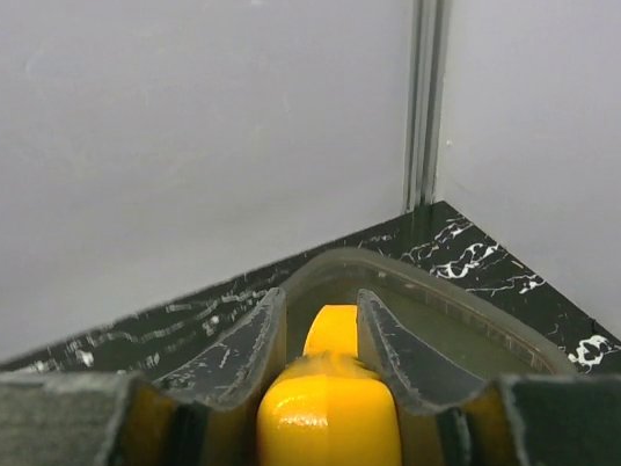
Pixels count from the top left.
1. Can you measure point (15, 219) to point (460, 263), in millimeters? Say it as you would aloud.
Four hundred sixty-eight millimetres.
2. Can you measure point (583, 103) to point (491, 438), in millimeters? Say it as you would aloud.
Four hundred twenty-four millimetres.
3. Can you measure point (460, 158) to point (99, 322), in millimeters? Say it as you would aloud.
Four hundred seventy-six millimetres.
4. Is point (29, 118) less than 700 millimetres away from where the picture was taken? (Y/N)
Y.
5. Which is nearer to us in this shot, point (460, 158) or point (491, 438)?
Point (491, 438).
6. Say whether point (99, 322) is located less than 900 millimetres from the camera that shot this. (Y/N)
Y.
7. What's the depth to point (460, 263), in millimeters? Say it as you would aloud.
Five hundred twenty-three millimetres.
